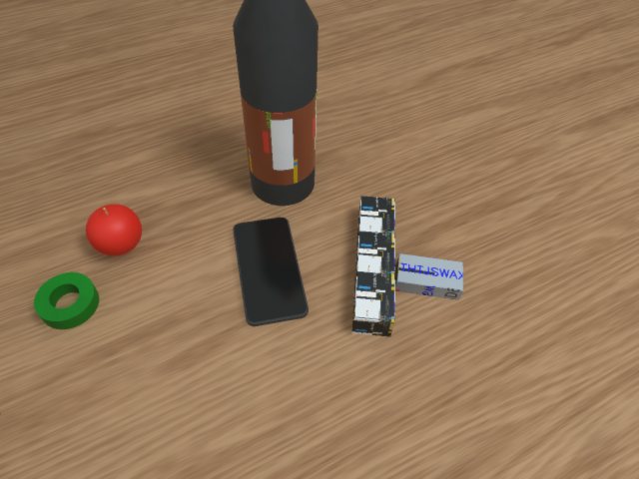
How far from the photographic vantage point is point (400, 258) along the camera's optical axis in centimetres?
61.8

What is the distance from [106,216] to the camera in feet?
1.971

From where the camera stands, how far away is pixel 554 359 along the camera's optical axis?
56.8cm

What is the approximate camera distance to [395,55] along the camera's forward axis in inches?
35.96

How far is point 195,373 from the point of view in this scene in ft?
1.799

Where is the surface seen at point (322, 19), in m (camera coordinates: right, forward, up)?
(0.007, 0.979, 0.415)

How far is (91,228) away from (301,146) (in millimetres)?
261

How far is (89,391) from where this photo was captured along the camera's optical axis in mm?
534

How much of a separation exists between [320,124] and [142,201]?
0.289m

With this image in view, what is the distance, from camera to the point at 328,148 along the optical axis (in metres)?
0.764

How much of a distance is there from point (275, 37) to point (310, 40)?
0.124ft

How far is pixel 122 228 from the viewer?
1.972 feet

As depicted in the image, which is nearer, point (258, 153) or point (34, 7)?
point (258, 153)

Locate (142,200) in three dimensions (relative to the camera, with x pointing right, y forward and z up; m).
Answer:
(-0.237, 0.694, 0.053)

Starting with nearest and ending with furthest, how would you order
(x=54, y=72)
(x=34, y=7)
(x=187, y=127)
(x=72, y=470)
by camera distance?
(x=72, y=470) < (x=187, y=127) < (x=54, y=72) < (x=34, y=7)

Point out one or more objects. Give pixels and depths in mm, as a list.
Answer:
- box (429, 276): 604 mm
- phone (269, 271): 619 mm

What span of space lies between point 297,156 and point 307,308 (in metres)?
0.184

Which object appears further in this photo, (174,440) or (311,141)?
(311,141)
